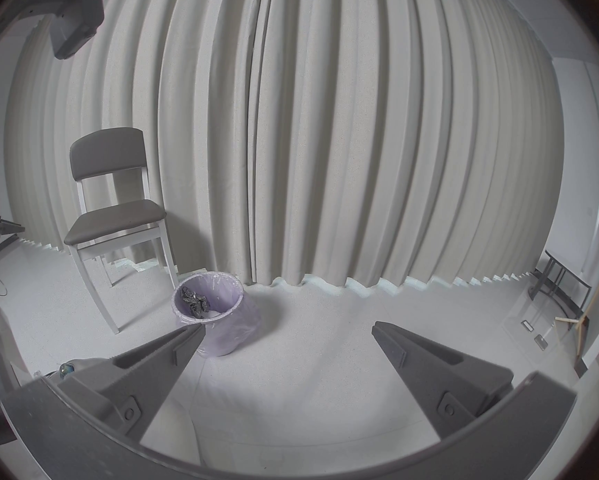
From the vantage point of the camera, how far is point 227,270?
91.2 centimetres

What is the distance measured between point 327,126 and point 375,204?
0.396m

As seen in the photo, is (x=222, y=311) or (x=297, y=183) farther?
(x=297, y=183)

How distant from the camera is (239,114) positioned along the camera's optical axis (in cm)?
55.5

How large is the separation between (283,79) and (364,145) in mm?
403

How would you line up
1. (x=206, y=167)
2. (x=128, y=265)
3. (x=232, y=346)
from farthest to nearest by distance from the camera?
(x=128, y=265)
(x=206, y=167)
(x=232, y=346)

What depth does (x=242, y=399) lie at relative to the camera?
41.1 centimetres

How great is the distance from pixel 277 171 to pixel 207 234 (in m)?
0.448

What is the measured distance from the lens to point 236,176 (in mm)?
660

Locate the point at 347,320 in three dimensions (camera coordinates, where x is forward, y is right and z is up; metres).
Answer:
(0.771, 0.224, -0.364)

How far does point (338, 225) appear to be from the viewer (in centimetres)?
80.9

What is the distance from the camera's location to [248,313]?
20.84 inches

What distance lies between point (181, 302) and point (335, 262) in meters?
0.691

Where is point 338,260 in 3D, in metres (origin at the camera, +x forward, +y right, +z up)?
(0.877, 0.191, -0.098)

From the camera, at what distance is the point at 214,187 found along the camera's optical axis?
0.700 m

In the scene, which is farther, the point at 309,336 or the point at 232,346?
the point at 309,336

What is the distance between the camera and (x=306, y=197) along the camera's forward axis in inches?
28.76

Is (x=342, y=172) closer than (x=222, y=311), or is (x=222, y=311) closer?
(x=222, y=311)

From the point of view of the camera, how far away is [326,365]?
56.0 cm

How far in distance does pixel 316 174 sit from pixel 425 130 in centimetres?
55.5

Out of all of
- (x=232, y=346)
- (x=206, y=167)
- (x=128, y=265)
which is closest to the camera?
(x=232, y=346)

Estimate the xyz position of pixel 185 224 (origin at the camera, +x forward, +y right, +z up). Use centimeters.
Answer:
(78.8, -56.5, 7.7)

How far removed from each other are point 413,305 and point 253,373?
86.6 centimetres
